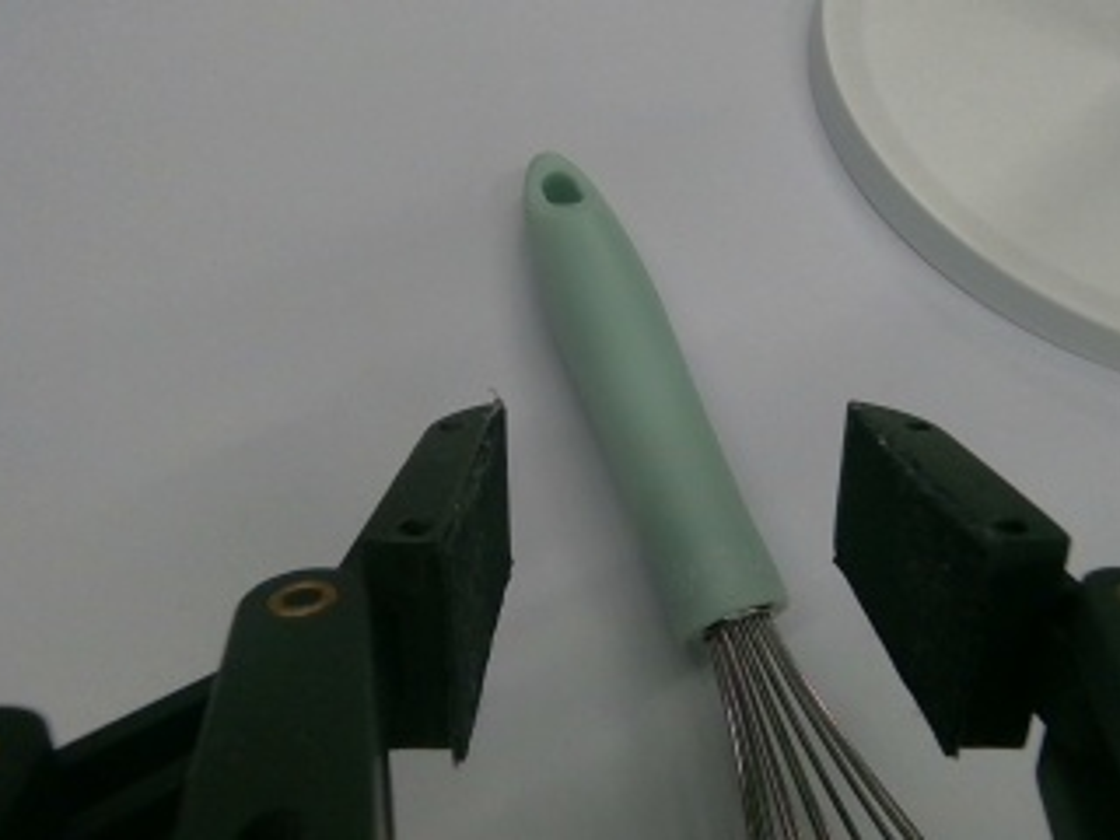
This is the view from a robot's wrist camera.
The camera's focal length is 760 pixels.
- the mint-green handle broader than 5 cm
Write 1 for yes and 0 for no.
- 0
